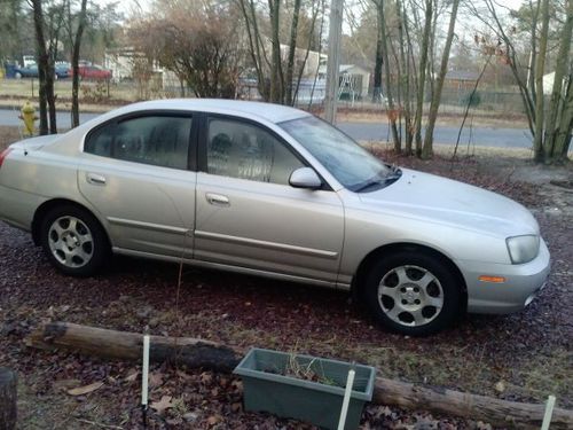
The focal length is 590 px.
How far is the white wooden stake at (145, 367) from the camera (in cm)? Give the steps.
Edge pixels: (146, 334), (144, 409)
Physical size: about 37.6 cm
Size in the image = sqrt((146 - 144)^2 + (409 - 334)^2) = 75 px
Distance from the camera = focal length * physical size / size in the image = 590 * 37.6 / 75 = 295.8 cm
